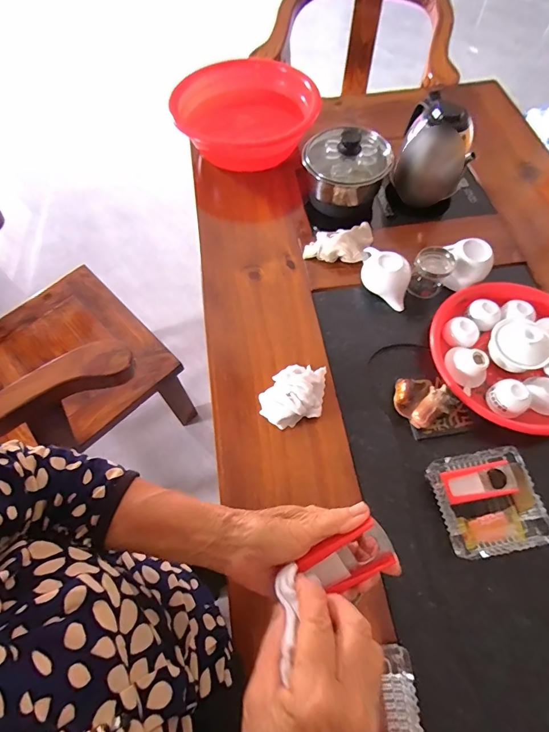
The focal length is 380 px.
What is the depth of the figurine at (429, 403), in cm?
56.0
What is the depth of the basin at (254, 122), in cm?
83.9
